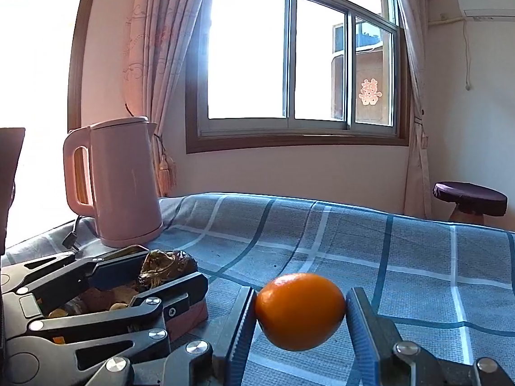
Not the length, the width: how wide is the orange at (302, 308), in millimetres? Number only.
36
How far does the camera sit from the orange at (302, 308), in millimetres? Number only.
104
